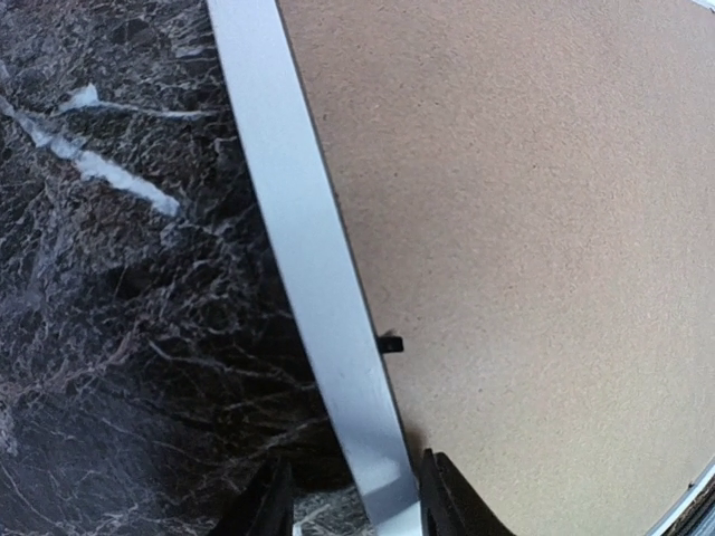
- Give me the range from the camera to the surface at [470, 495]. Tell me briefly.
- Measured from the camera, the surface at [470, 495] is 6.8 centimetres away.
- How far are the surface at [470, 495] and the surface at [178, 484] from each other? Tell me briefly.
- The real-world distance between the surface at [470, 495] and the surface at [178, 484] is approximately 7.9 centimetres.
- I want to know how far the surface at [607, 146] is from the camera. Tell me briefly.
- The surface at [607, 146] appears at a camera distance of 10.5 centimetres.
